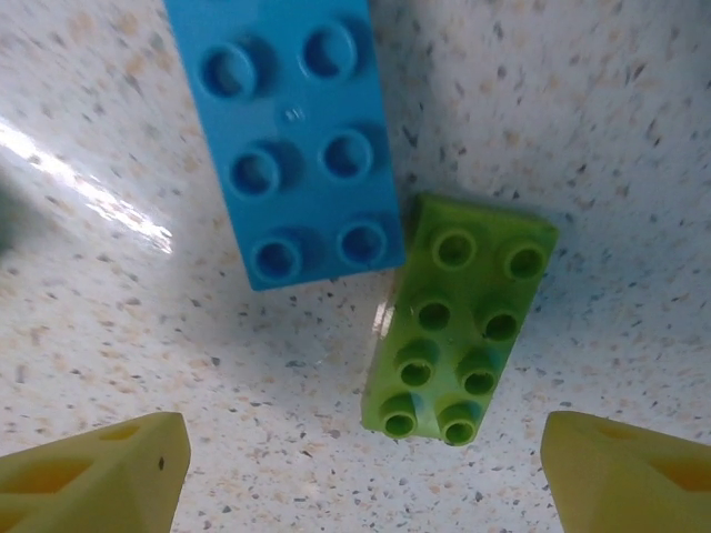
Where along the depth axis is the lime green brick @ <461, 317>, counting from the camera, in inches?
The depth is 4.0 in.

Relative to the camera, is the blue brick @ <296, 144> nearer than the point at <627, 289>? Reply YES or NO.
YES

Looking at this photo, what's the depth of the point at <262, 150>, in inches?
It's roughly 2.9 in from the lens.

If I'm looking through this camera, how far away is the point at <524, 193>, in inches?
Somewhere near 4.0 in.

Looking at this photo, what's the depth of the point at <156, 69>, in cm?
8.7 cm from the camera.

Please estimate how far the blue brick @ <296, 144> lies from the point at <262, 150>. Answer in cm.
0.6 cm or so.

